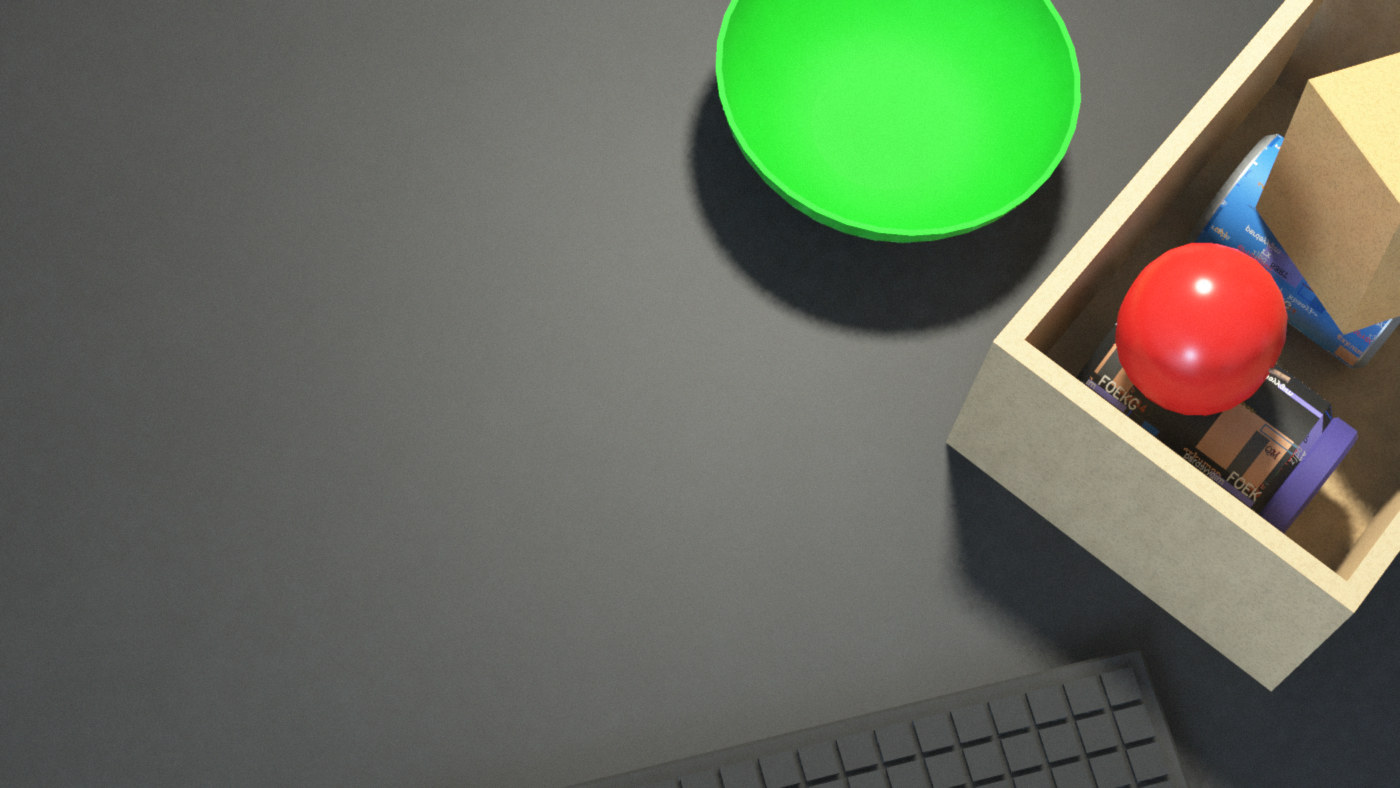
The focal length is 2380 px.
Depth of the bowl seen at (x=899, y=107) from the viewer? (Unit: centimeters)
127.2 centimeters
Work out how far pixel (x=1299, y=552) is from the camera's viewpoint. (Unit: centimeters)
106.1 centimeters
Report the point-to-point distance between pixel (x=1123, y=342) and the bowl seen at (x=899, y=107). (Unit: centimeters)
24.0 centimeters
